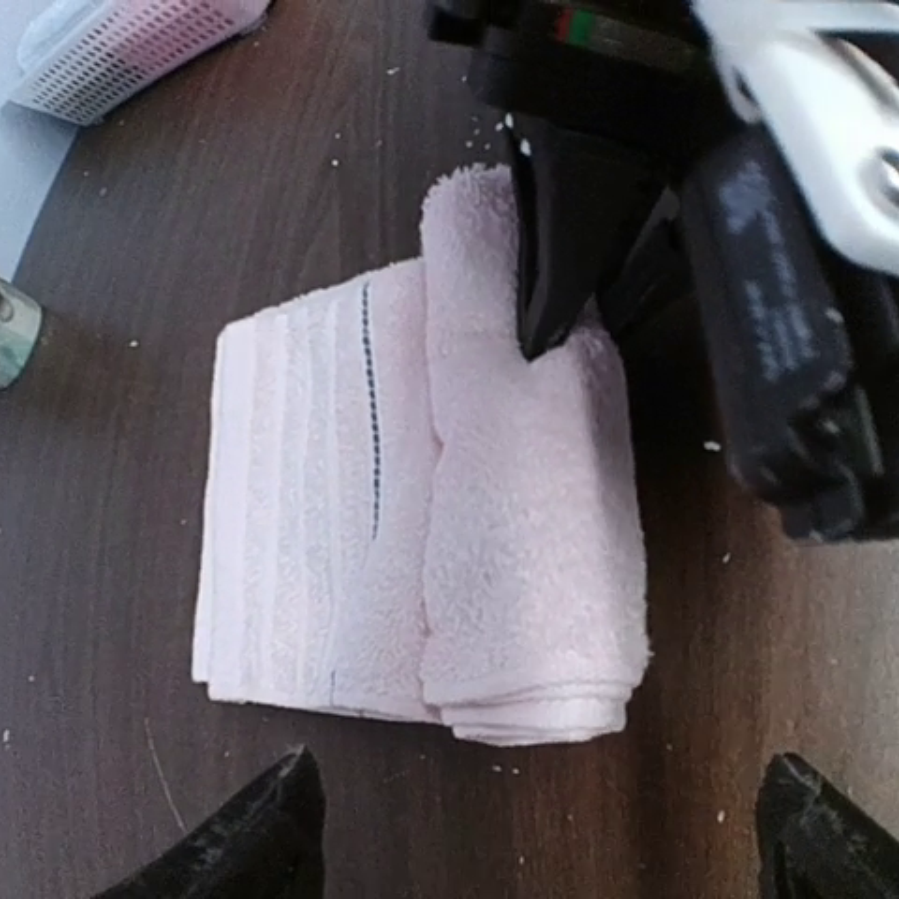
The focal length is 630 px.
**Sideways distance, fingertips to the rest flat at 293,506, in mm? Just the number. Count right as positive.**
-85

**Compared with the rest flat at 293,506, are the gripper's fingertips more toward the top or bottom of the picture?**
bottom

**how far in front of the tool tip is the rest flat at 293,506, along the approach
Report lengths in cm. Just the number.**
11.9

